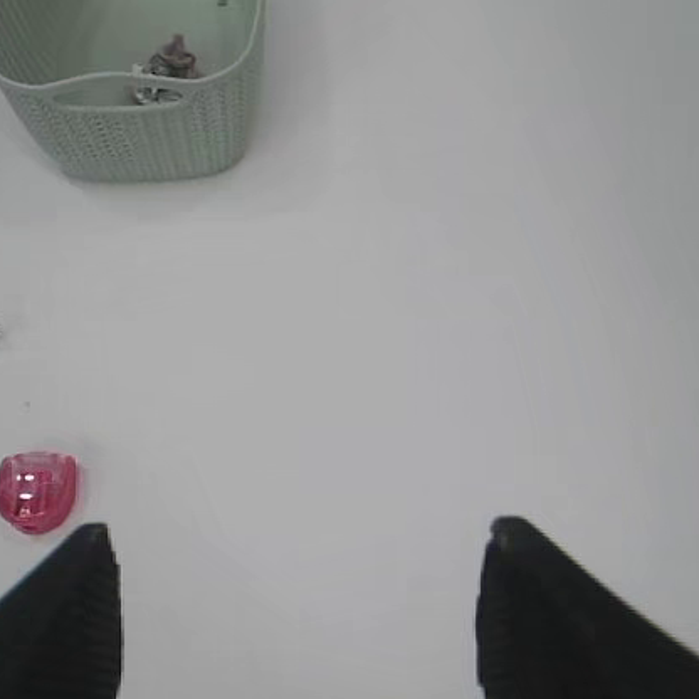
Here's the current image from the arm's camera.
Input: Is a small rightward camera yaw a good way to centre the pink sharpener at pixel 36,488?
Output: no
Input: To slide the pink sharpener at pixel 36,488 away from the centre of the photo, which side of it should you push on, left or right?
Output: right
